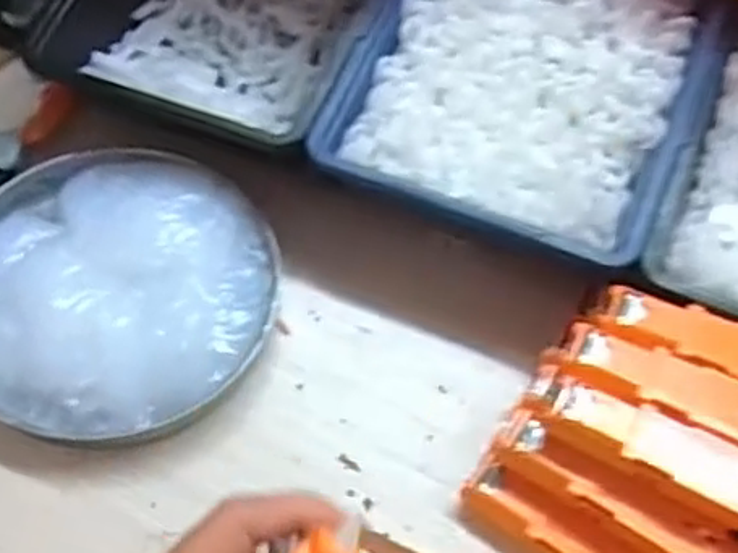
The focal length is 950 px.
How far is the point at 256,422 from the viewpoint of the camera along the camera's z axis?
400 millimetres

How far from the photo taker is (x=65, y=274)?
396 millimetres

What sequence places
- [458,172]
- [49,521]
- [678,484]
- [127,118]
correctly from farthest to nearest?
[127,118]
[458,172]
[49,521]
[678,484]

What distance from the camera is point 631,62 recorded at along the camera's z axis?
431mm

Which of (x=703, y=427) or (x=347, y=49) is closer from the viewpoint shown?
(x=703, y=427)

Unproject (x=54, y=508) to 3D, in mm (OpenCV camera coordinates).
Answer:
(-126, 93, 375)

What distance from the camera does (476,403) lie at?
405 mm

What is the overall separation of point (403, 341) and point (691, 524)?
0.14 m

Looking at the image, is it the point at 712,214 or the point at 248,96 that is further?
the point at 248,96

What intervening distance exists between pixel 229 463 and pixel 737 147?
25.1cm

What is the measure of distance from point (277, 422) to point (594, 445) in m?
0.13

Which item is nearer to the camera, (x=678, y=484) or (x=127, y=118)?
(x=678, y=484)

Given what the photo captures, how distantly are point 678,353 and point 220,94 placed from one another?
0.24 metres

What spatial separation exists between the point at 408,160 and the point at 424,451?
0.12m

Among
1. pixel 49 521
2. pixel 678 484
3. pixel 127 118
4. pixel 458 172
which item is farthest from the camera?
pixel 127 118

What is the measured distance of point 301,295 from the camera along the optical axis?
1.408 ft

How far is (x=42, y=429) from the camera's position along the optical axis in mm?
381

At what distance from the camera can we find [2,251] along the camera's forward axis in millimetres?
414

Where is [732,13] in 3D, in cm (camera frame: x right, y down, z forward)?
(16.3, -11.8, 43.4)

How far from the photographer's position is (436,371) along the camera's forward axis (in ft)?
1.36

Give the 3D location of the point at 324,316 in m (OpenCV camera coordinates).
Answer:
(-0.020, 0.018, 0.425)

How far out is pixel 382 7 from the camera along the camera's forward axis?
1.412ft

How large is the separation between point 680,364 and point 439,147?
13.7 cm
